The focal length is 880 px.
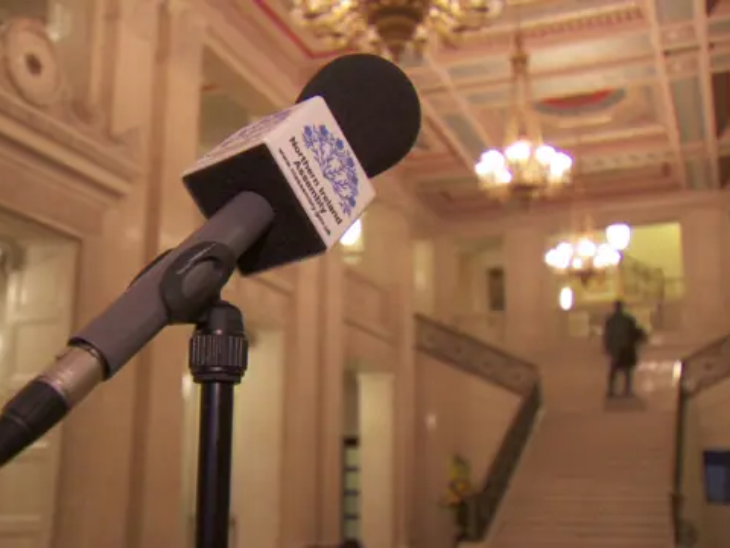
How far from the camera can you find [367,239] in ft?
51.6

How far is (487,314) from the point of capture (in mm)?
18507

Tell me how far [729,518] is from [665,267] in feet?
30.9

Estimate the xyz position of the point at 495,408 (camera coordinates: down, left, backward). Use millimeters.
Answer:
(2415, -2334, -15773)

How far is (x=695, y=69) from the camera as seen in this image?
38.7 feet

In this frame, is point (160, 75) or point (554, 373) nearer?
point (160, 75)

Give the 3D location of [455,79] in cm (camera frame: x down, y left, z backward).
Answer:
(-271, -127, -1229)

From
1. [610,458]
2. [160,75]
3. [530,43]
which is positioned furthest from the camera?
[610,458]

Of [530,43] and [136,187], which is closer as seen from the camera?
[136,187]

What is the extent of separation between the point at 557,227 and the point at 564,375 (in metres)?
3.02

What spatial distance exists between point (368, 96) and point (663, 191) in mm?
16257

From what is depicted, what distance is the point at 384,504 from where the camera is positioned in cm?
1450

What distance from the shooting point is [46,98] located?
7.20 m

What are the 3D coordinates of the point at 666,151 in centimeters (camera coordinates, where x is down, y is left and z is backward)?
(-209, -514, -1496)

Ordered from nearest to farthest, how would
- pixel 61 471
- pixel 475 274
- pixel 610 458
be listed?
pixel 61 471, pixel 610 458, pixel 475 274

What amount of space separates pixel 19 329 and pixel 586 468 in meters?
9.41

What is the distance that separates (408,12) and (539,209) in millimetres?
10944

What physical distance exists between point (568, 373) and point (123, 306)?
54.6 feet

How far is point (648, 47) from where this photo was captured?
37.2 ft

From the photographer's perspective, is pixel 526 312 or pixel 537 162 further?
pixel 526 312

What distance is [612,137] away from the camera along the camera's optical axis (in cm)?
1475

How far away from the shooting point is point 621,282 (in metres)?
20.3

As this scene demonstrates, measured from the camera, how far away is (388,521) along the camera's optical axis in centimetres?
1449
